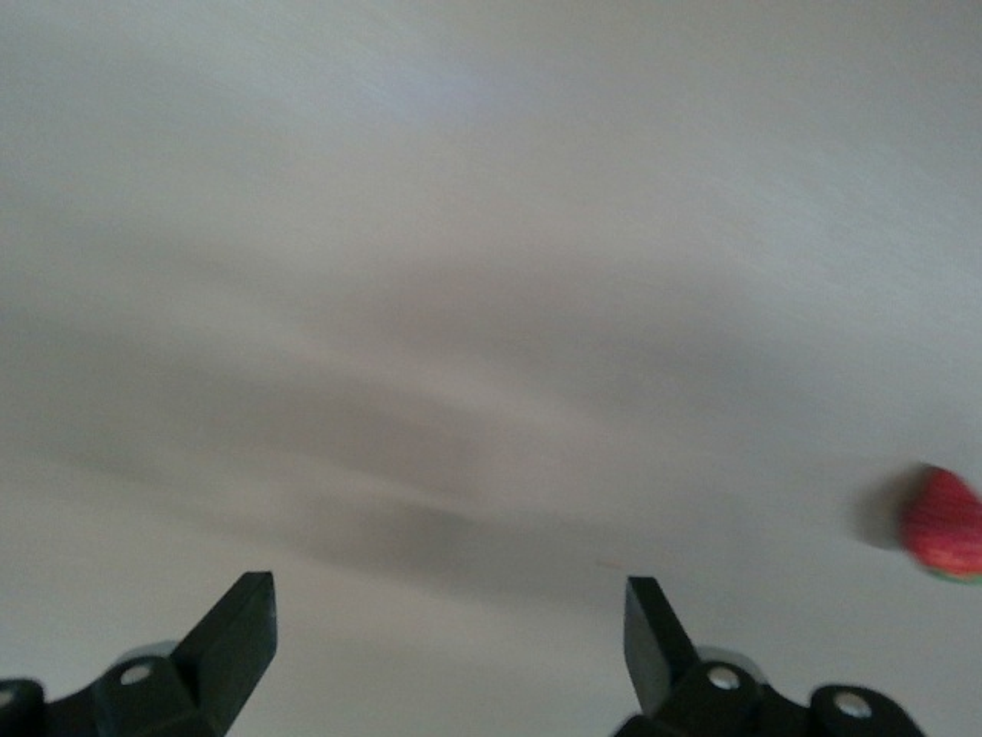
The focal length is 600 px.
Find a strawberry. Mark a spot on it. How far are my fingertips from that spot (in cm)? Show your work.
Where the fingertips would meet: at (455, 587), depth ≈ 16.4 cm
Strawberry: at (942, 518), depth ≈ 21.2 cm
Ahead = object depth - fingertip depth = 21.2 - 16.4 = 4.8 cm
Right of the fingertips ≈ 17.3 cm
Down from the fingertips ≈ -0.7 cm
Total distance = √(ahead² + right² + down²) = √(4.8² + 17.3² + (-0.7)²) = 18.0 cm
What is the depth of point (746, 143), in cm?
18.3
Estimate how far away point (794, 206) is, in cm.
18.9
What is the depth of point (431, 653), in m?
0.24
